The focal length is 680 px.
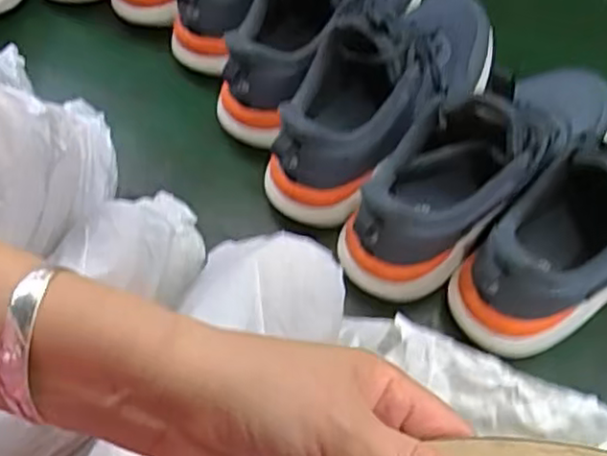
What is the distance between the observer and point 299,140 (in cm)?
54.0

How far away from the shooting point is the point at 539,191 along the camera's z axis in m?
0.53

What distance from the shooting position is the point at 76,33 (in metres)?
0.80

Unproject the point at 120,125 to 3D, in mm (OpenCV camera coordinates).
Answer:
(-193, -108, 718)

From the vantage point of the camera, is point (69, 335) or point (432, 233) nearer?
point (69, 335)

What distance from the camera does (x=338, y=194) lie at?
591mm

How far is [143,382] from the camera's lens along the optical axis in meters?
0.23

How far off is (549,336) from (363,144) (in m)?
0.22

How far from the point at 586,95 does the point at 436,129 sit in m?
0.17

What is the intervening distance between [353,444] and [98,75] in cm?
64.3

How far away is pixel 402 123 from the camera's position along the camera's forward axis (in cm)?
56.4

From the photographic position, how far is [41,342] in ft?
0.77

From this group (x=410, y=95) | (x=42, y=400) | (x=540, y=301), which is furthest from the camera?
(x=410, y=95)

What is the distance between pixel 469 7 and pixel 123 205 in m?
0.39

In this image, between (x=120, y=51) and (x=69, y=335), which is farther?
(x=120, y=51)

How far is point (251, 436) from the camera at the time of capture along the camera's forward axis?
218 millimetres

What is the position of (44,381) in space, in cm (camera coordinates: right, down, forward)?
(-9.1, 5.4, 23.7)

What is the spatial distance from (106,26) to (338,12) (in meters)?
0.31

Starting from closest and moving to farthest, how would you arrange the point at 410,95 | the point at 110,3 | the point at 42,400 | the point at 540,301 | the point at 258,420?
the point at 258,420 → the point at 42,400 → the point at 540,301 → the point at 410,95 → the point at 110,3

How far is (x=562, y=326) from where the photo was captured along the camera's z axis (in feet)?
1.78

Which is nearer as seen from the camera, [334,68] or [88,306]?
[88,306]

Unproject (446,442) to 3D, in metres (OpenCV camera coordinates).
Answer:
(0.054, 0.081, 0.253)

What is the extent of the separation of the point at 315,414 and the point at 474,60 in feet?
1.71
